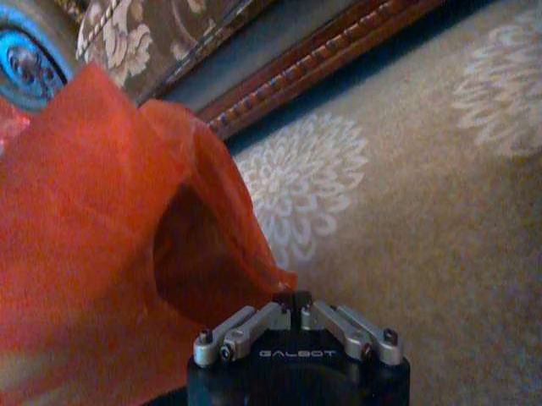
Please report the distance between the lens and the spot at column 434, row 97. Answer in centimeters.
It's 53.9cm away.

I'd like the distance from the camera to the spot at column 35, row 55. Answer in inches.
Close to 29.1in.

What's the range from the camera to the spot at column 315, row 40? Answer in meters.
The depth is 0.646m.

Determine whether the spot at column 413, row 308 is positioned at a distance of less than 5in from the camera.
Nope

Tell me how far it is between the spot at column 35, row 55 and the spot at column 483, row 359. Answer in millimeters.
Straight line: 1059mm.

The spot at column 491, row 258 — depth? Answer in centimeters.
Its depth is about 31.8cm.

